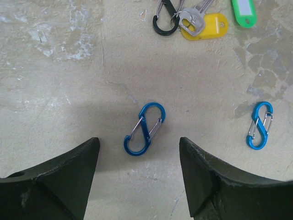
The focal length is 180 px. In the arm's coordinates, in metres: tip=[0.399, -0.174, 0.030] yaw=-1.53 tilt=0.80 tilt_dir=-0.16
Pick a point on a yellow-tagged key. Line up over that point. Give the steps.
Yellow-tagged key: pixel (203, 25)
Spot straight below the gripper: (136, 138)
Offset right in the picture ≈ 0.060 m
Offset up in the picture ≈ 0.103 m
Picture right, in the arm's axes = (cos(yaw), sin(yaw)) = (cos(-1.53), sin(-1.53)) = (0.041, -0.999)
Picture up, in the arm's axes = (-sin(yaw), cos(yaw)) = (0.999, 0.041)
Move = offset right × picture right + offset up × picture up = 0.060 × (0.041, -0.999) + 0.103 × (0.999, 0.041) = (0.105, -0.056) m
Goal = tip + move = (0.399, -0.174) + (0.105, -0.056) = (0.504, -0.230) m
Distance to move = √(0.105² + (-0.056)²) = 0.119 m
Lined up to begin with (within 0.02 m)? 0.119 ≥ 0.02, so no
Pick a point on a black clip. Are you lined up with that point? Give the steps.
Black clip: pixel (164, 20)
Spot straight below the gripper: (136, 138)
Offset right in the picture ≈ 0.024 m
Offset up in the picture ≈ 0.105 m
Picture right, in the arm's axes = (cos(yaw), sin(yaw)) = (cos(-1.53), sin(-1.53)) = (0.041, -0.999)
Picture up, in the arm's axes = (-sin(yaw), cos(yaw)) = (0.999, 0.041)
Move = offset right × picture right + offset up × picture up = 0.024 × (0.041, -0.999) + 0.105 × (0.999, 0.041) = (0.106, -0.020) m
Goal = tip + move = (0.399, -0.174) + (0.106, -0.020) = (0.505, -0.194) m
Distance to move = √(0.106² + (-0.020)²) = 0.108 m
Lined up (within 0.02 m)? 0.108 ≥ 0.02, so no
